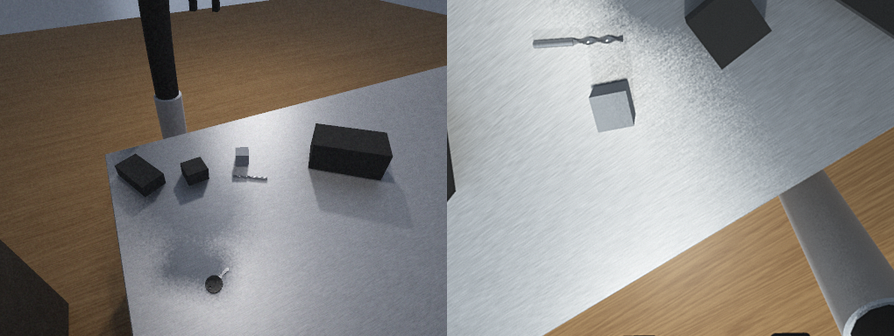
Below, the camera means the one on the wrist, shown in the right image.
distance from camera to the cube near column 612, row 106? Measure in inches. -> About 15.3 in
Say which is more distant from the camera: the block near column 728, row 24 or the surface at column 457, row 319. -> The surface at column 457, row 319
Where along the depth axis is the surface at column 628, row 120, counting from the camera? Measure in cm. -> About 39.3 cm
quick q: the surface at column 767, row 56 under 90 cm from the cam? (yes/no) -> Yes
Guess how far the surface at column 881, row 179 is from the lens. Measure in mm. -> About 1169 mm
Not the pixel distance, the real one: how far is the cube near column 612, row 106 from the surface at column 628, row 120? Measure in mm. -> About 18 mm
